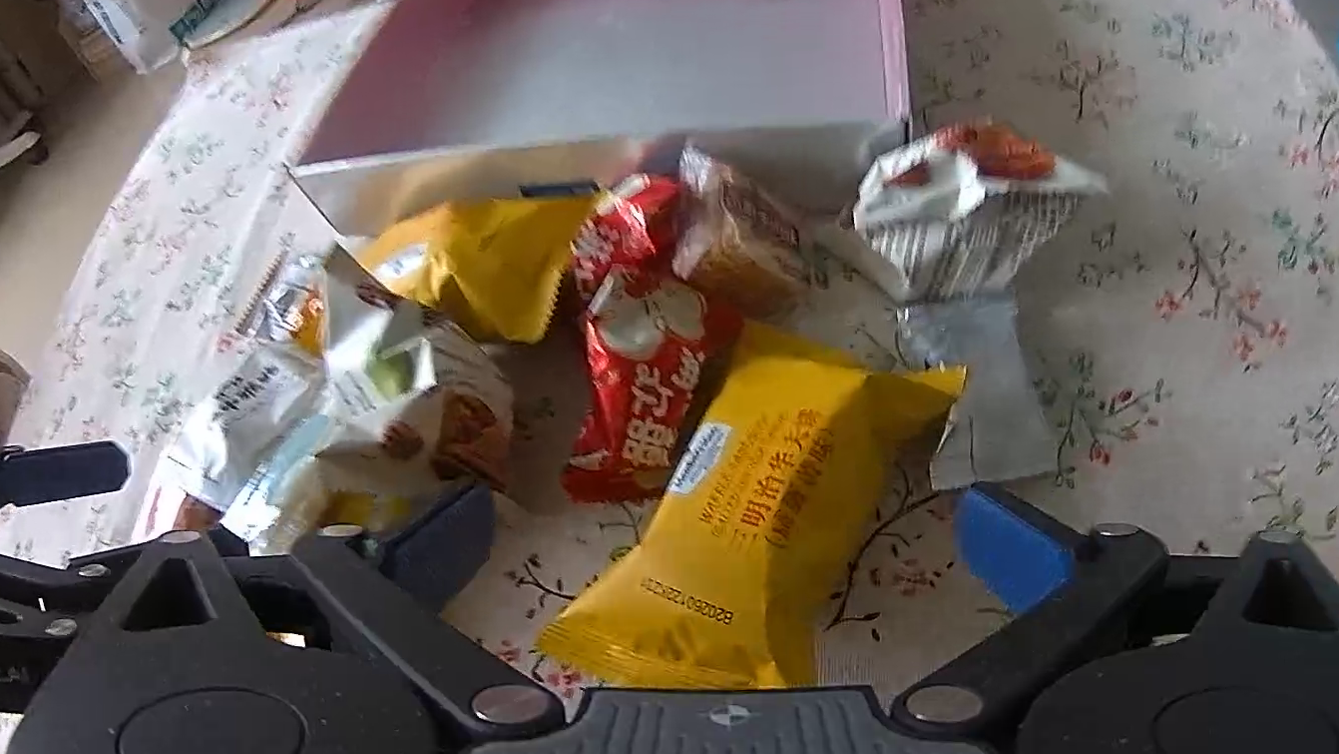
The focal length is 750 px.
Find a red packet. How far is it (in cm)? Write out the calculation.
Position in the image: (655, 331)
Edge pixels: (578, 500), (681, 283)
Apparent size = √((681 - 578)² + (500 - 283)²) = 240 px
Physical size ≈ 7.0 cm
Depth = focal length × physical size / apparent size = 750 × 7.0 / 240 = 21.9 cm
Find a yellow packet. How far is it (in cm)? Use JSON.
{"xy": [765, 511], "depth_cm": 16.1}
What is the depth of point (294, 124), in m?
0.383
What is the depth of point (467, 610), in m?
0.204
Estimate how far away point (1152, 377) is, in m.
0.209
